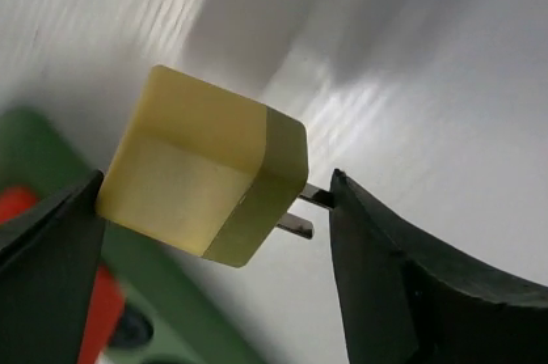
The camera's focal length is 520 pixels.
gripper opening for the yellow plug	4.3 cm
